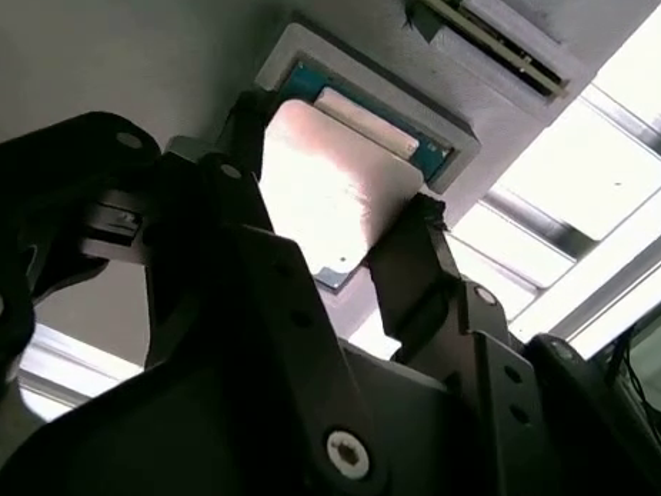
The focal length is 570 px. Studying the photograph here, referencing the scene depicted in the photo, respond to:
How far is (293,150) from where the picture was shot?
0.138m

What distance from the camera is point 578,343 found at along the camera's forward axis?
0.211 meters

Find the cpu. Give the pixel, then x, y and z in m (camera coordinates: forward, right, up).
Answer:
(327, 180), at (0.143, -0.001, 0.017)

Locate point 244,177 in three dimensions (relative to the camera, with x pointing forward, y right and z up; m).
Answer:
(0.109, -0.017, 0.014)

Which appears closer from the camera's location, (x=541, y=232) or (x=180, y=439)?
(x=180, y=439)

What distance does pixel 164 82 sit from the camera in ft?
0.472

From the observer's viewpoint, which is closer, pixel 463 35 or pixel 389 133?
pixel 463 35

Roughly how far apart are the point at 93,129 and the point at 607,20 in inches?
4.83

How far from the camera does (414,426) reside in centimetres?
8.2

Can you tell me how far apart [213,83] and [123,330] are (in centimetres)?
9.6

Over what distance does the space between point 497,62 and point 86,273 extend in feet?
0.310

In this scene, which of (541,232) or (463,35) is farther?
(541,232)

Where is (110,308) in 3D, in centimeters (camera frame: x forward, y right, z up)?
(18.7, -7.4, -2.0)

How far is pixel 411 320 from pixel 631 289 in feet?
0.347

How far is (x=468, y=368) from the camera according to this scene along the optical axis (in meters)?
0.097

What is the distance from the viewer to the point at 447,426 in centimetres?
8.6

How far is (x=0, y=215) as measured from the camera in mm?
74

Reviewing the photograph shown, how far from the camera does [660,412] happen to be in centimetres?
134.4
